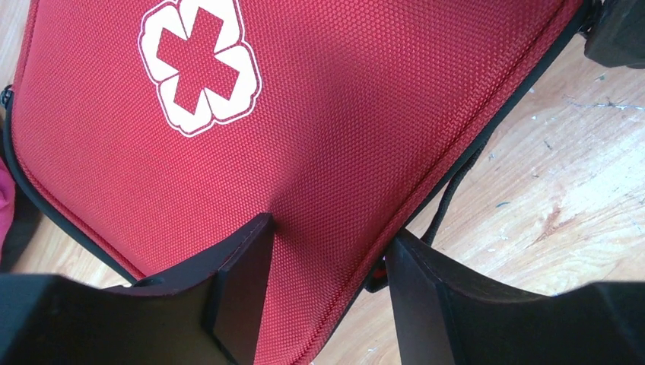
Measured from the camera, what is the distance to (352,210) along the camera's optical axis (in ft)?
0.41

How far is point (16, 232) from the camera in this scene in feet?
1.11

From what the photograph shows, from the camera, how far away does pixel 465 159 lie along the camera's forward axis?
0.11 m

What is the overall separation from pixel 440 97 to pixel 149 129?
0.13 m

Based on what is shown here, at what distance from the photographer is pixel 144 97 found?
0.15m

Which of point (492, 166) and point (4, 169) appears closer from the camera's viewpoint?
point (492, 166)

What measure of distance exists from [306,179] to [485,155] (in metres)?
0.12

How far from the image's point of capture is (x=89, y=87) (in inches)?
6.55

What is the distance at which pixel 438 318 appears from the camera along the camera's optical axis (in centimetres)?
7.4

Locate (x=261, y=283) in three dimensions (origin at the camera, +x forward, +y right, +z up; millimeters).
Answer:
(128, -26, -38)

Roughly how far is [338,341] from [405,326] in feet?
0.55

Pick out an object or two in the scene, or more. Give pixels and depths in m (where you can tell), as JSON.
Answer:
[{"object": "white cross emblem", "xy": [199, 64], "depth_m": 0.140}, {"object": "black zip cord", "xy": [449, 198]}]

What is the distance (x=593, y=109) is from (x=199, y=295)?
0.21m

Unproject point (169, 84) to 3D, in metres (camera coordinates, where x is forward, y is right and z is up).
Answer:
(0.148, -0.072, 0.046)

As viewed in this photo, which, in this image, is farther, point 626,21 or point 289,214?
point 289,214

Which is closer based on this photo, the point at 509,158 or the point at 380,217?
the point at 380,217

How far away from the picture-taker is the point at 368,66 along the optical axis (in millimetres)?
115

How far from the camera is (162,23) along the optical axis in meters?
0.14
